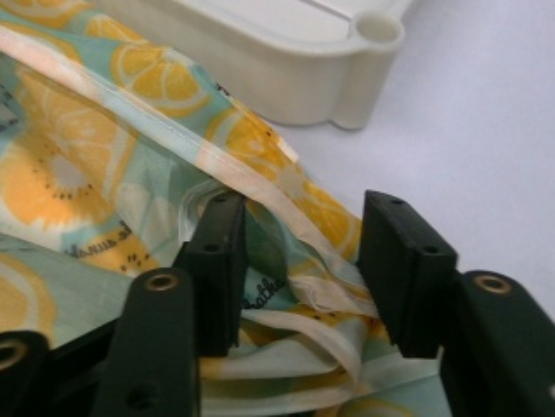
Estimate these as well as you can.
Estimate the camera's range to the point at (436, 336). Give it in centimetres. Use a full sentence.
The point at (436, 336) sits 7.2 cm from the camera.
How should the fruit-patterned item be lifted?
Pinch a fold and lift gently
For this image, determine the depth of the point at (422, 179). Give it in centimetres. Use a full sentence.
From the viewpoint of this photo, the point at (422, 179) is 13.1 cm away.
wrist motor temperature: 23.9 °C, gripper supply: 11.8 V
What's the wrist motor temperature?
23.9 °C
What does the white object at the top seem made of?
Hard plastic
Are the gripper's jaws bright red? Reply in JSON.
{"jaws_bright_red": false, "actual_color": "black"}
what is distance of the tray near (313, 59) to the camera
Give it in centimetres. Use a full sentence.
In this image, the depth of the tray near (313, 59) is roughly 10.5 cm.
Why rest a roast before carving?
So it keeps its juices
